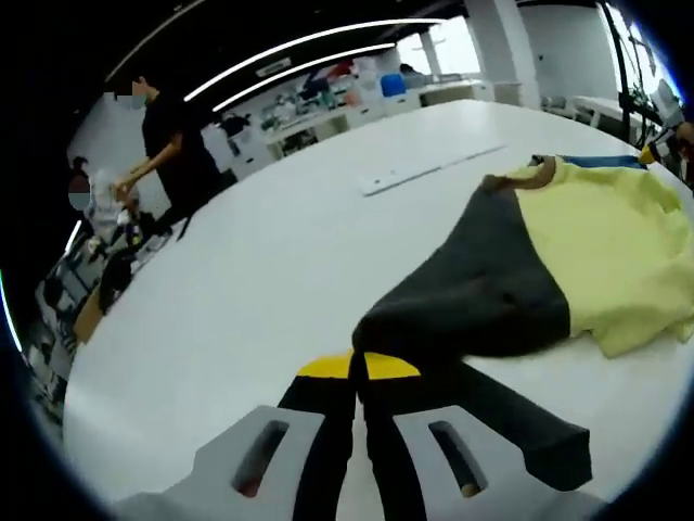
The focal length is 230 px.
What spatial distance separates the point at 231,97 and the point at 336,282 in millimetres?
6594

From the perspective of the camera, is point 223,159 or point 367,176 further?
point 223,159

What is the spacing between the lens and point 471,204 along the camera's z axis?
0.23 meters

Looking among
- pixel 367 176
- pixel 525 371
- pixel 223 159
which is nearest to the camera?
pixel 525 371

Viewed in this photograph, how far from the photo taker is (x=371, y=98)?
1904 millimetres

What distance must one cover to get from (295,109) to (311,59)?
1578 millimetres

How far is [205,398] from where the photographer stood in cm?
14.8

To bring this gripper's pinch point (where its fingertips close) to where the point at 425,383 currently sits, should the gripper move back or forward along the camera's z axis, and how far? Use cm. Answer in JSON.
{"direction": "back", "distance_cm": 5.1}

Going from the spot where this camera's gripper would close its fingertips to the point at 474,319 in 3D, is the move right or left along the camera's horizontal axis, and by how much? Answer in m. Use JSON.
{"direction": "right", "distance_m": 0.073}

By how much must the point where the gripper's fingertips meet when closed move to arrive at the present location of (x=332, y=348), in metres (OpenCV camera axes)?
(-0.016, 0.019, 0.035)

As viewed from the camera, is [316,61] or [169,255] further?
[316,61]

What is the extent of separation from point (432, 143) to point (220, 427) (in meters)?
0.54

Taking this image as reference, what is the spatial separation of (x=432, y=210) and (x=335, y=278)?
5.13 inches

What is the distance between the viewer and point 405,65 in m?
2.70

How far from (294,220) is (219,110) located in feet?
21.26

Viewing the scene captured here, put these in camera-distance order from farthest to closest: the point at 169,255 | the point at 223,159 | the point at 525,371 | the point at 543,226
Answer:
the point at 223,159
the point at 169,255
the point at 543,226
the point at 525,371

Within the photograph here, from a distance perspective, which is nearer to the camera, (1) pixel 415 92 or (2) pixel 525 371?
(2) pixel 525 371

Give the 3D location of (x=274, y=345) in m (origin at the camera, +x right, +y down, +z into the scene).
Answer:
(-0.070, 0.077, 0.177)

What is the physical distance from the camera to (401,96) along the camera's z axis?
6.048 ft

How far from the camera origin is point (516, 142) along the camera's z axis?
0.32 metres

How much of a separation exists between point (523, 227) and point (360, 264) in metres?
0.16

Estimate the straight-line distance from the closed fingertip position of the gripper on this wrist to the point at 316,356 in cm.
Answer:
5.1

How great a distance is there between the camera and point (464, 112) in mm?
590

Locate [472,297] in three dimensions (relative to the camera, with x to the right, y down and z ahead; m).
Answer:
(0.074, 0.028, 0.133)

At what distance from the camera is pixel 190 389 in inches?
6.24

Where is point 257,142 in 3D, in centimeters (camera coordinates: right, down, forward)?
(-92.2, -103.9, 181.7)

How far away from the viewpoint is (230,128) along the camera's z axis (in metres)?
3.35
